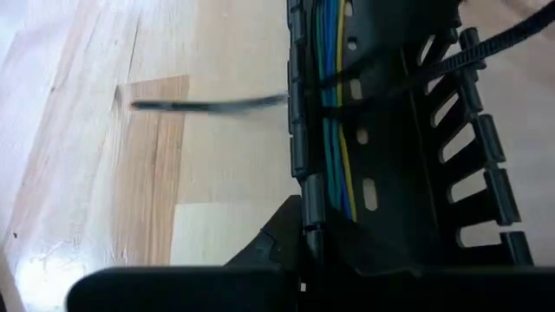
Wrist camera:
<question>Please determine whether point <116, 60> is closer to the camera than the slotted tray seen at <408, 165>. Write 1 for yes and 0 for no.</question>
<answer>0</answer>
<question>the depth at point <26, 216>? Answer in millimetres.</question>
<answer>It's about 145 millimetres away.</answer>
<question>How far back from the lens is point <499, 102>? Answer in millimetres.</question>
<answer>Roughly 120 millimetres.</answer>
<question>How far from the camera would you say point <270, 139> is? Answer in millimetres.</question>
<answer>134 millimetres, roughly.</answer>
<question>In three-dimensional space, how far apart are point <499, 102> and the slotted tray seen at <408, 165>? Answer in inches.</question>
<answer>My estimate is 2.1 inches.</answer>
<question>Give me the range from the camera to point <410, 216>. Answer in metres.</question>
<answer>The depth is 0.104 metres.</answer>
